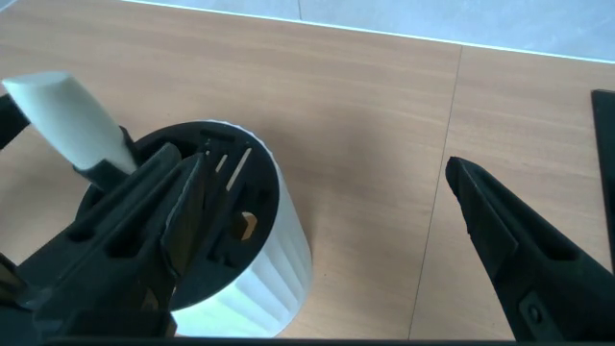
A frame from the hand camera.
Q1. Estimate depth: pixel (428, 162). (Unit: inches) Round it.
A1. Pixel (428, 162) sits about 19 in away.

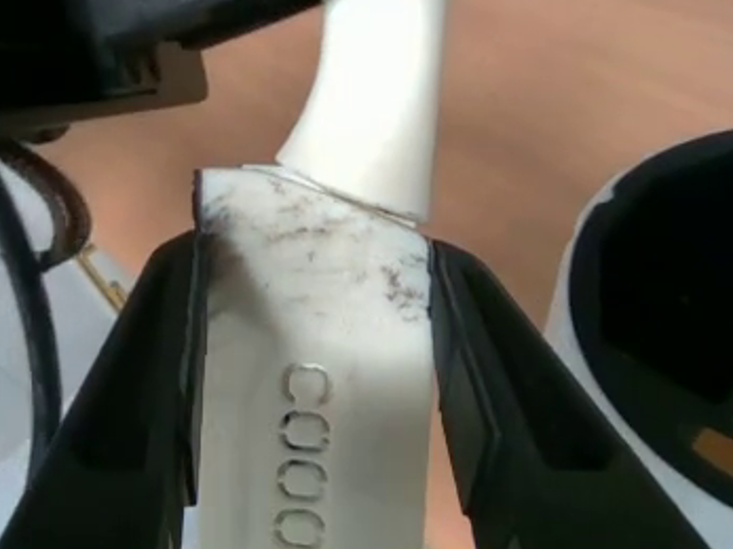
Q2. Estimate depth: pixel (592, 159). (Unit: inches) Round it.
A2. Pixel (592, 159) sits about 21 in away.

